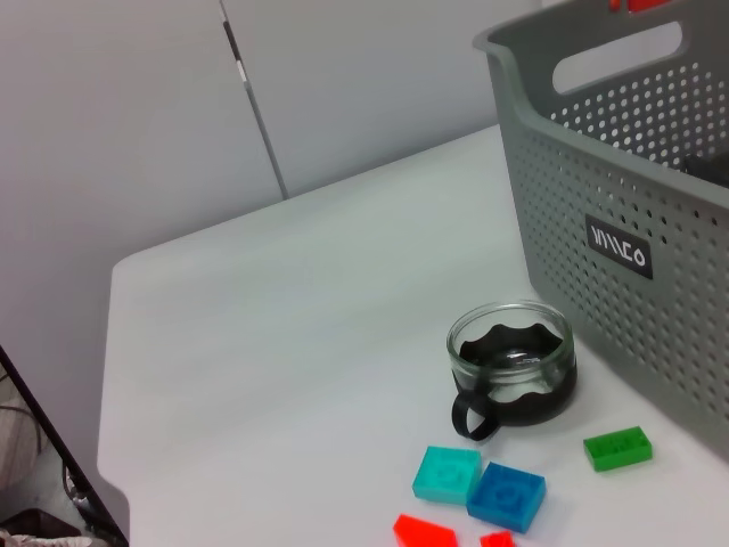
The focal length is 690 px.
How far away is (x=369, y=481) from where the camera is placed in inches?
16.42

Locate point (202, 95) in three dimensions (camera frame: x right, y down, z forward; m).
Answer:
(-0.201, -0.216, 0.823)

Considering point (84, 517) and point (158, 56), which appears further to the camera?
point (84, 517)

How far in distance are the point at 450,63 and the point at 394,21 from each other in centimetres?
8.9

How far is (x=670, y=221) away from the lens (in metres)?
0.320

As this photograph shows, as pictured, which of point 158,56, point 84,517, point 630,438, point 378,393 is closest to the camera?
point 630,438

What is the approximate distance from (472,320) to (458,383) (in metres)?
0.043

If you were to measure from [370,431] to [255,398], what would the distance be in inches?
4.30

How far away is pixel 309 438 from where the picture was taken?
466 millimetres

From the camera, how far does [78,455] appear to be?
3.227 feet

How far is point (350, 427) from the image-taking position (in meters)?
0.464

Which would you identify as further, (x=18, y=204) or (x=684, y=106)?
(x=18, y=204)

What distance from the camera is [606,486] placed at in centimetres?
37.0

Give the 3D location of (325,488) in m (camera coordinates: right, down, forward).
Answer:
(-0.028, 0.129, 0.422)

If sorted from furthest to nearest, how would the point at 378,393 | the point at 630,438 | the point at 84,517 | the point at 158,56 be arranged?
the point at 84,517 → the point at 158,56 → the point at 378,393 → the point at 630,438

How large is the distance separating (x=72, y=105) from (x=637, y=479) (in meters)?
0.702

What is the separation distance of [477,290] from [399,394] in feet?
0.436

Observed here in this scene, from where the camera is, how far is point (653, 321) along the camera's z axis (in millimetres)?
371

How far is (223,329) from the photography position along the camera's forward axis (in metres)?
0.623

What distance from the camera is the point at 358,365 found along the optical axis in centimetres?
52.2

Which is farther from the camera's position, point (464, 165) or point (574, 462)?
point (464, 165)

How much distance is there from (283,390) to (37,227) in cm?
47.6

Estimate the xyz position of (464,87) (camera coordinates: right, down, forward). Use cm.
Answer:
(11.9, -24.5, 89.1)
